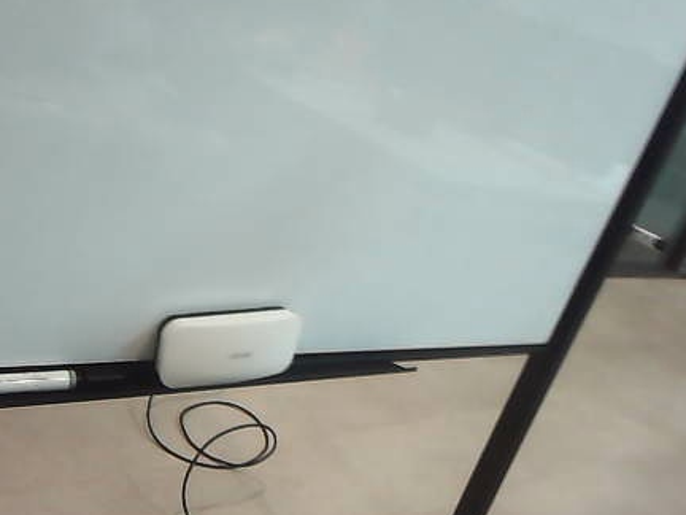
Compared with point (234, 474), is point (501, 474) closer to the camera? Answer yes or no. Answer: yes
So how far is point (547, 434) from point (562, 334)? Use inches. Answer: 53.3 inches
Camera distance of point (585, 16)? Use inches. Answer: 28.0 inches
How far back from the lens is point (562, 334)? Use inches. Answer: 37.4 inches
Say how far point (501, 474) is from point (234, 474). Use inches. Answer: 28.2 inches
Work out how far point (547, 434) is from the camera's viewpoint. Use inches. Answer: 86.1 inches
Which of point (319, 213) or point (86, 506) is the shorter distance from the camera? Answer: point (319, 213)
Tell me the distance between point (86, 506) and point (319, 213). Use inches. Answer: 38.9 inches
